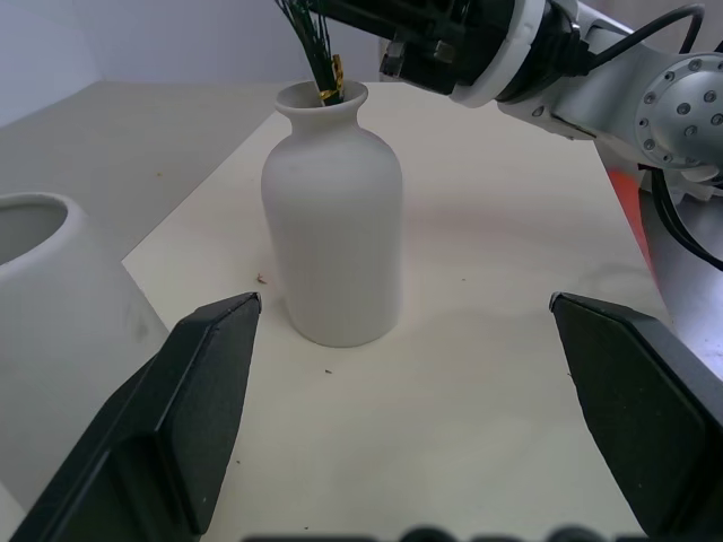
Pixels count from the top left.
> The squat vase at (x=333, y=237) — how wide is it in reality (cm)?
7.3
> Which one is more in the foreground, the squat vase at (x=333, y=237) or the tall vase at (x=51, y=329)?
tall vase
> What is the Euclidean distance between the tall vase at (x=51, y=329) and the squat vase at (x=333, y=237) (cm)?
12.8
